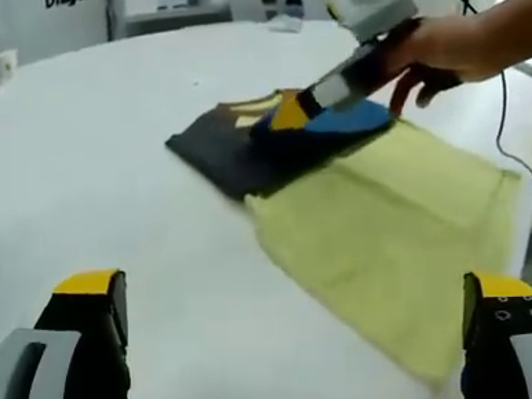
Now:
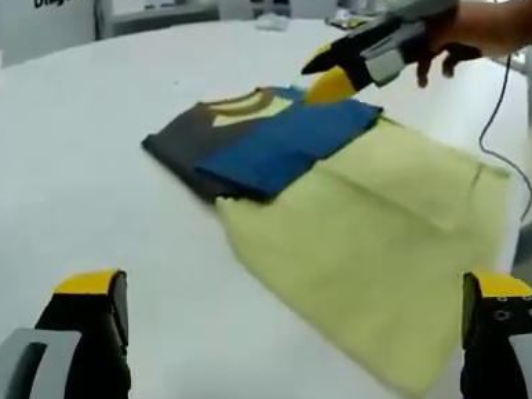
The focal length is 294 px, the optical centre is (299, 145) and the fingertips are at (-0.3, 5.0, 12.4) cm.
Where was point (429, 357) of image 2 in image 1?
[447, 348]
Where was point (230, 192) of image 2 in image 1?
[256, 190]
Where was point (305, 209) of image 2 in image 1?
[328, 207]
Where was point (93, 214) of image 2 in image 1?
[115, 214]
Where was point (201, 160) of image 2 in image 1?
[226, 160]
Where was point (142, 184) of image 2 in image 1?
[166, 183]
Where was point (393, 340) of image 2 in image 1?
[414, 331]
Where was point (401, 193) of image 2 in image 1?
[418, 193]
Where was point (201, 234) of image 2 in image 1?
[228, 231]
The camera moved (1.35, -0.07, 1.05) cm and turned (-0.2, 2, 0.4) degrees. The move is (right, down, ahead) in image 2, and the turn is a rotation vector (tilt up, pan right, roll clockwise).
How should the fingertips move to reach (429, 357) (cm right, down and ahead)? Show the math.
Match in image 1: (447, 348)
Lens distortion: noticeable, but triangulation still works here
Without the rotation = (447, 348) rotated by (0.2, -2, -0.4) degrees = (435, 342)
Parallax in y = 342 - 357 = -15 px
Pixels from centre = 342 - 145 = 197 px
Depth = (focal length * move down - pixels from centre * move ahead) / parallax = (294 * (-0.07) - 197 * 1.05) / (-15) = (-20.58 - 206.85) / (-15) = -227.43 / (-15) = 15.2 cm
Right of the camera: about 9.2 cm
Down from the camera: about 14.9 cm
From the fingertips = (right, down, depth) - fingertips = (9.2, 14.9, 15.2) - (-0.3, 5.0, 12.4) = (9.5, 9.9, 2.8) cm
Between the fingers? no
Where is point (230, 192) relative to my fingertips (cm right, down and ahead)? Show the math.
Match in image 1: (256, 190)
Lens distortion: small
Without the rotation = (256, 190) rotated by (0.2, -2, -0.4) degrees = (246, 190)
Parallax in x = 246 - 230 = 16 px
Pixels from centre = 246 - 299 = -53 px
Depth = (focal length * move right - pixels from centre * move ahead) / parallax = (294 * 1.35 - (-53) * 1.05) / 16 = (396.9 - (-55.65)) / 16 = 452.55 / 16 = 28.3 cm
Right of the camera: about -6.8 cm
Down from the camera: about 4.6 cm
From the fingertips = (right, down, depth) - fingertips = (-6.8, 4.6, 28.3) - (-0.3, 5.0, 12.4) = (-6.5, -0.4, 15.9) cm
Between the fingers? no
